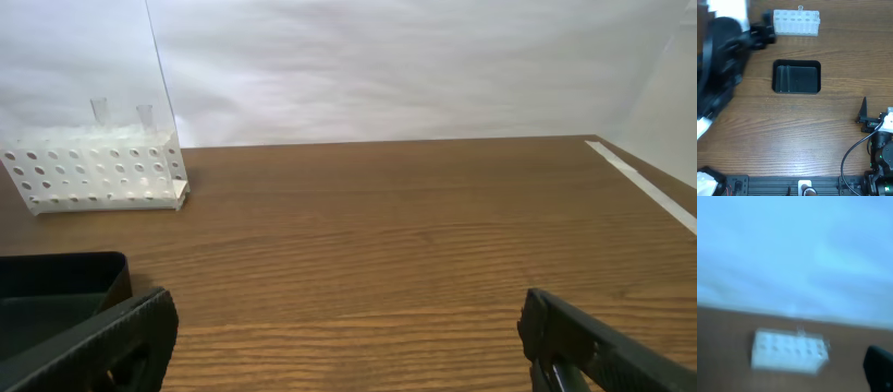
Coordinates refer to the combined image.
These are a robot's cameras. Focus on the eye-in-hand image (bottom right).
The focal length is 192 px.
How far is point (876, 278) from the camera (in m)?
0.557
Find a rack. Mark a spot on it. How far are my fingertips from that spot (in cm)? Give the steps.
Where the fingertips would meet: at (771, 356), depth ≈ 9.7 cm
Rack: at (789, 350), depth ≈ 45.7 cm
Forward = object depth − fingertip depth = 45.7 − 9.7 = 36.0 cm
Right of the fingertips ≈ 4.3 cm
Down from the fingertips ≈ 11.9 cm
Straight-line distance = √(forward² + right² + down²) = √(36.0² + 4.3² + 11.9²) = 38.2 cm
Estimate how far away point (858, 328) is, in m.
0.671
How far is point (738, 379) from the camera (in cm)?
46.5
